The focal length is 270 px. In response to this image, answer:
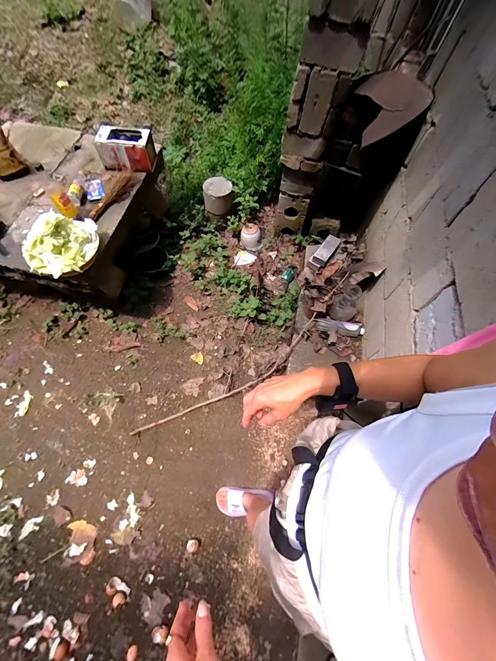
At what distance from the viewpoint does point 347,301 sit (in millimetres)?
1361

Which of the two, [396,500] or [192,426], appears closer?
[396,500]

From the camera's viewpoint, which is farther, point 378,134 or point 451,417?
point 378,134

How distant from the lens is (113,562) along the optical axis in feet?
3.951

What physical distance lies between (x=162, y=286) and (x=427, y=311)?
1.555m

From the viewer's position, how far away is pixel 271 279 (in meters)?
1.928

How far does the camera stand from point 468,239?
72.6 cm

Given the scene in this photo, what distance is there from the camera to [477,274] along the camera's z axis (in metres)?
0.649

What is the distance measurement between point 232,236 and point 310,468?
1917mm

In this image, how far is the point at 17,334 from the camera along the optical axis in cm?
169.0

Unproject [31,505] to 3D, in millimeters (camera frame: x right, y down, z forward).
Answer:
(-1027, 834, 1290)

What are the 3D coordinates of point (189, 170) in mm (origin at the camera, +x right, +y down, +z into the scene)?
(-453, -1236, 2092)

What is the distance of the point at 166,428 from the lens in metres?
1.457

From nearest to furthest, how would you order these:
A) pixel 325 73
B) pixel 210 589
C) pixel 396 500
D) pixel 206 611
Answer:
pixel 396 500 → pixel 206 611 → pixel 325 73 → pixel 210 589

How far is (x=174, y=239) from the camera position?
1.988m

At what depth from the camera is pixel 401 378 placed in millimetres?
420

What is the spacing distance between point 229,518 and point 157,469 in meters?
0.421

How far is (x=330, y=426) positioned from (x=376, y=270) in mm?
994

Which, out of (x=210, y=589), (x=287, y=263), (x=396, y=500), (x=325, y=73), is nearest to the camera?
(x=396, y=500)

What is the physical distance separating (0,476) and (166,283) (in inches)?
53.09

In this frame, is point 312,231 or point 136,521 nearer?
point 136,521

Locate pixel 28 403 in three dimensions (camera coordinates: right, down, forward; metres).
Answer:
(-1.213, 0.402, 1.501)

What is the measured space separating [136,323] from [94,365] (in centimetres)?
34.5
